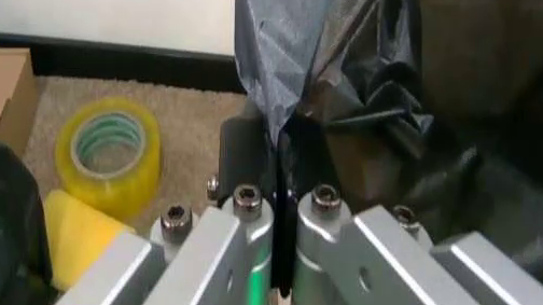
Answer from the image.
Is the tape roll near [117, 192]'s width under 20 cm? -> Yes.
